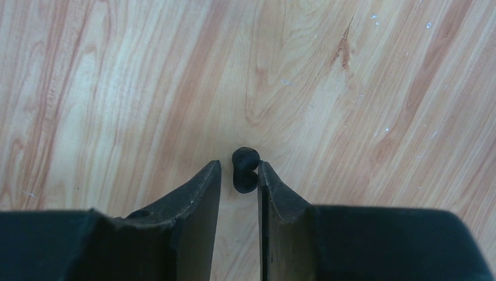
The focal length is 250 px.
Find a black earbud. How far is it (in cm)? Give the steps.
Pixel: (245, 155)
Edges: (245, 147), (245, 192)
Size in the image = 192 - 147 = 45 px
Physical size: about 2.9 cm
Depth = focal length * physical size / size in the image = 250 * 2.9 / 45 = 16.1 cm
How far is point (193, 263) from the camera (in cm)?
8.2
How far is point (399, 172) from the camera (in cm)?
18.2
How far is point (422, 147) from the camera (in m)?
0.181
